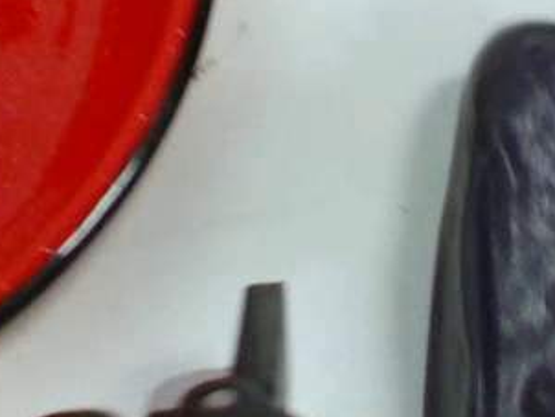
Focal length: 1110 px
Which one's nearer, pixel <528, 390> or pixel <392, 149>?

Pixel <528, 390>

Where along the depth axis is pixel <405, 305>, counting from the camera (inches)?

10.5 inches

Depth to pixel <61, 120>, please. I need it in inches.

10.9 inches

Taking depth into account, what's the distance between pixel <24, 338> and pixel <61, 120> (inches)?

2.1 inches

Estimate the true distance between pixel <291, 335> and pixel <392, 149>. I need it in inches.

2.2 inches

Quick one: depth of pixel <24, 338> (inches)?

10.3 inches

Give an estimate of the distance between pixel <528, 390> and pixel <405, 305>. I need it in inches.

1.7 inches

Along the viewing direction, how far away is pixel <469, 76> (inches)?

10.8 inches

